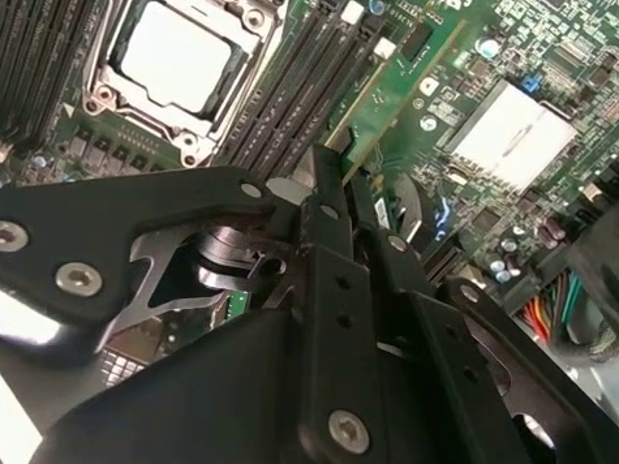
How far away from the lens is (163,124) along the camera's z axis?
0.256 m

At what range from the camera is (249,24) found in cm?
22.7

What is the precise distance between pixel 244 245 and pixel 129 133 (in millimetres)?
179

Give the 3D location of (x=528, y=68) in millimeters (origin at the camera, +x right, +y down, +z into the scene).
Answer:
(103, -77, 241)

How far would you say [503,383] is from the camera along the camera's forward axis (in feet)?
0.372

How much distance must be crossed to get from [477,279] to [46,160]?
243mm

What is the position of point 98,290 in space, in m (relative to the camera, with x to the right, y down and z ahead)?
(-0.030, 0.008, 0.074)

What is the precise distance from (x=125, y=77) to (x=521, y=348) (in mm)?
211

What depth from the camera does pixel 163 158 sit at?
27.2 cm

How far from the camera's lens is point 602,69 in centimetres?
23.8

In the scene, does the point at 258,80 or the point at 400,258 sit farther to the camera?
the point at 258,80

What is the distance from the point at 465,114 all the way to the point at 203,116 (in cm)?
13.0

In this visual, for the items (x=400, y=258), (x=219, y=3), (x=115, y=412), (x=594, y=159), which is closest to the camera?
(x=115, y=412)

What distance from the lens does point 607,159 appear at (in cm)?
26.4

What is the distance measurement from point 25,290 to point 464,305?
92 mm

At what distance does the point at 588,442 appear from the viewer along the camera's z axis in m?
0.093

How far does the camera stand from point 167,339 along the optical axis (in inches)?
12.62

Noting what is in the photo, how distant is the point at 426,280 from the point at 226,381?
0.067 m

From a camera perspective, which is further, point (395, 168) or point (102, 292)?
point (395, 168)

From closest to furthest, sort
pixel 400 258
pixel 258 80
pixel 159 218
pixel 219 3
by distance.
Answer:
pixel 159 218 → pixel 400 258 → pixel 219 3 → pixel 258 80

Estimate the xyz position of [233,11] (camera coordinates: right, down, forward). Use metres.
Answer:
(-0.034, -0.100, 0.227)

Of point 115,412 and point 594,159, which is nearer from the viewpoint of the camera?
point 115,412

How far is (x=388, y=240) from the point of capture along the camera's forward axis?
0.140 metres
